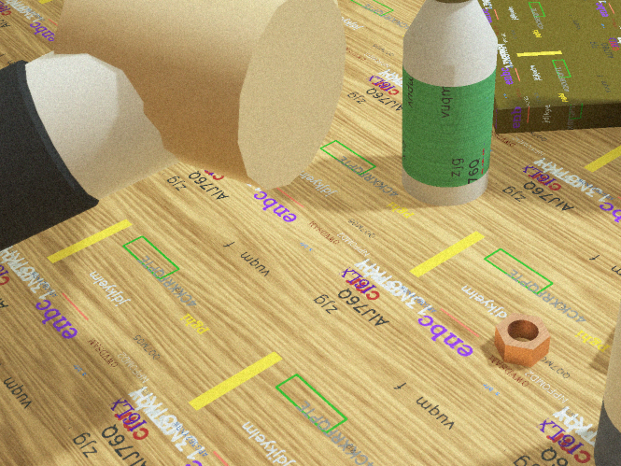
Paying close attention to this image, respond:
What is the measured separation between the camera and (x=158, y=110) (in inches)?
18.03

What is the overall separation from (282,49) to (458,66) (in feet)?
0.649

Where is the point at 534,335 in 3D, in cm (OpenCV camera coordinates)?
(12.2, 5.6, 58.5)

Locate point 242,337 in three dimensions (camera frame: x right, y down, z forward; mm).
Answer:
(-38, 58, 604)

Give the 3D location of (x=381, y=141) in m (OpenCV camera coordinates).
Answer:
(0.049, -0.063, 0.747)

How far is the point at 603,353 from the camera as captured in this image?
0.581 metres

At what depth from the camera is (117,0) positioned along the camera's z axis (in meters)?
0.463

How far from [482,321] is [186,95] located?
0.240 m

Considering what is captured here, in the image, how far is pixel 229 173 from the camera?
0.471 metres

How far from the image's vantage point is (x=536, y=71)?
30.26 inches

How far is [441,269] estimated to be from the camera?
2.100 ft

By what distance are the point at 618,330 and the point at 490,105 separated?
0.224m

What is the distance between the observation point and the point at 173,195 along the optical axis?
70.9 cm

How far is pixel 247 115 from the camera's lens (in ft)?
1.453

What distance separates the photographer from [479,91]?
2.096ft
